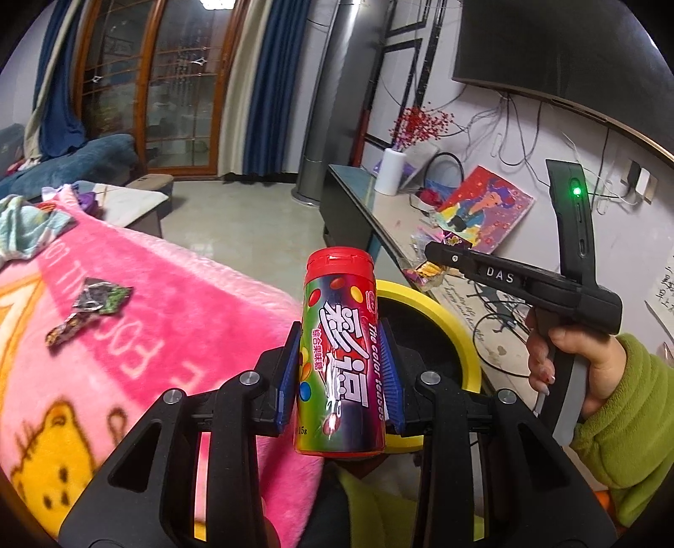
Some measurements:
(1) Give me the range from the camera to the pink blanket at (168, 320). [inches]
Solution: 8.7
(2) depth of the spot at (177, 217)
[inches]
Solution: 56.1
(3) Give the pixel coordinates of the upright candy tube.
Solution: (340, 358)
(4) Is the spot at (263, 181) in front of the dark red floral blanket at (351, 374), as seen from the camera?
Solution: No dark red floral blanket visible
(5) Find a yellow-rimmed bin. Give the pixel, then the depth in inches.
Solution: (446, 320), 15.2 in
